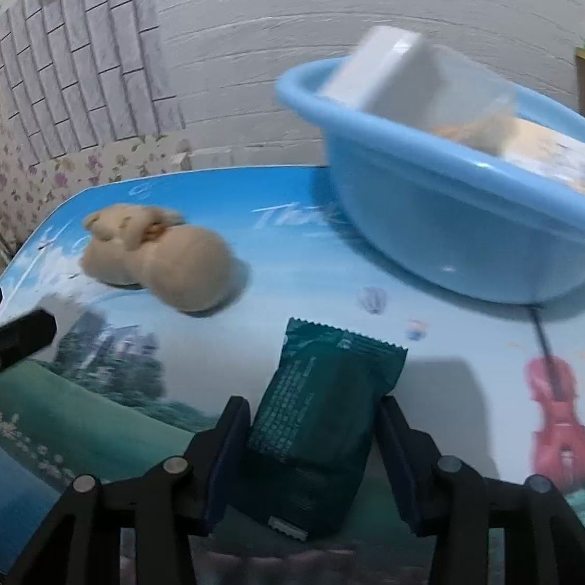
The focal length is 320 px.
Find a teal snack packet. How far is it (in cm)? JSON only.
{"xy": [303, 465], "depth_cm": 9.0}
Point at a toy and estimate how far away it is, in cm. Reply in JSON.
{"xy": [146, 246], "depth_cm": 13.2}
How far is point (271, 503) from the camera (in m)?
0.09
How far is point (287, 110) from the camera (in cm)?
58.0
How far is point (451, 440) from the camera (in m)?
0.11
